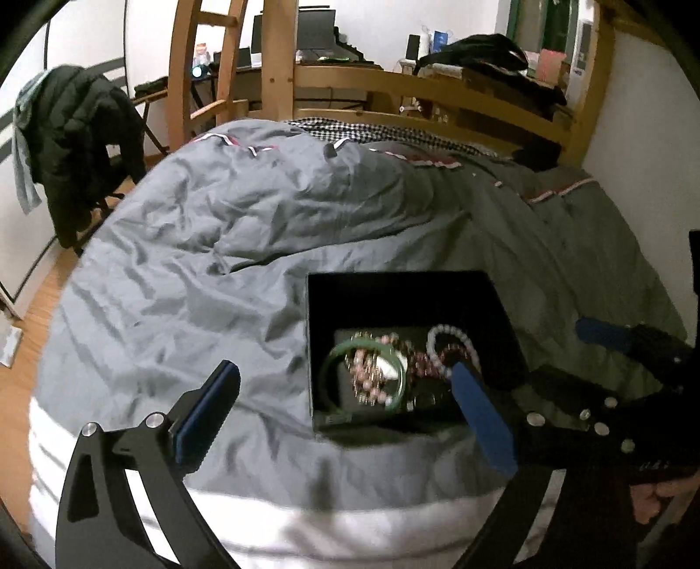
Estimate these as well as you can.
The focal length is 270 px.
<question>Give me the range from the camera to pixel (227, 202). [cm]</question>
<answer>It's roughly 29.5 cm from the lens.</answer>
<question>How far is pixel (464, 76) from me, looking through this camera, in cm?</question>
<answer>61.7 cm from the camera.</answer>
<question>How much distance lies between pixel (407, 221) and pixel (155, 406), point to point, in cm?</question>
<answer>Approximately 37.7 cm.</answer>
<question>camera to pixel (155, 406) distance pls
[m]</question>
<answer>Close to 0.192 m.</answer>
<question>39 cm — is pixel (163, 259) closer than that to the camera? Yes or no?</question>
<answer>Yes</answer>
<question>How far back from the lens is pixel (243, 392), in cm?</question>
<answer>Approximately 20.5 cm.</answer>
